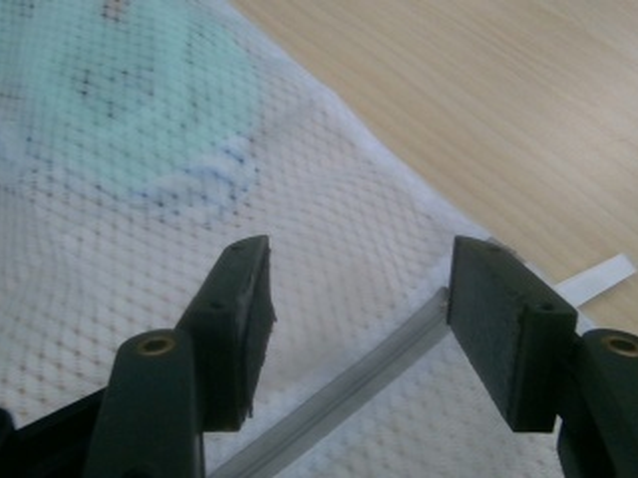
### closer to camera: pixel x=617, y=80 or pixel x=170, y=325?
Pixel x=170, y=325.

### Of pixel x=316, y=377 and pixel x=196, y=88, which sits deeper in the scene?
Pixel x=196, y=88.

### How far does the camera sit from pixel x=120, y=243? I need it in inches. No need to be exact. Say it as you would aloud.
Seven inches.

